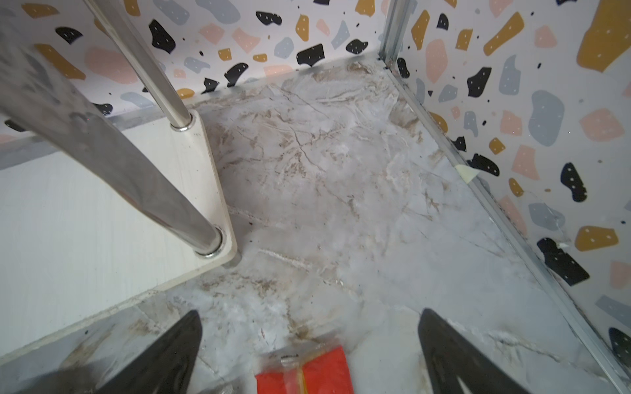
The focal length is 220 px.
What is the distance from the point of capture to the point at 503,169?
32.7 centimetres

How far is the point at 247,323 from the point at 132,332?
124mm

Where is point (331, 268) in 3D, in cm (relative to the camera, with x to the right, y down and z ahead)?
(2.5, 8.1, 26.3)

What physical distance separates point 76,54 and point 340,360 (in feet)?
1.698

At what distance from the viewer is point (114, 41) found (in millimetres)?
195

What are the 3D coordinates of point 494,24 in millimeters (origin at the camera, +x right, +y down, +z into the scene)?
(241, -210, 289)

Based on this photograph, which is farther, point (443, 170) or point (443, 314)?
point (443, 170)

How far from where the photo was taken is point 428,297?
9.75 inches

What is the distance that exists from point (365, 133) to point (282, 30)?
227 mm

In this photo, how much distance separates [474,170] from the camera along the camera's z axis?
0.334 metres

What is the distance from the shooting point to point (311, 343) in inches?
9.10

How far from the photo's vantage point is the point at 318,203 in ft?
0.986

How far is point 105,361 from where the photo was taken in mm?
226

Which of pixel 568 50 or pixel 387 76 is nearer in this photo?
pixel 568 50

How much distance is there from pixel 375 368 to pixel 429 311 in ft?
0.579

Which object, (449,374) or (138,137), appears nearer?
(449,374)

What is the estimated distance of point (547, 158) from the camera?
0.274 meters

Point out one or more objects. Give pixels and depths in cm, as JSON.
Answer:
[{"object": "red-orange bag", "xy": [307, 375], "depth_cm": 19.9}]
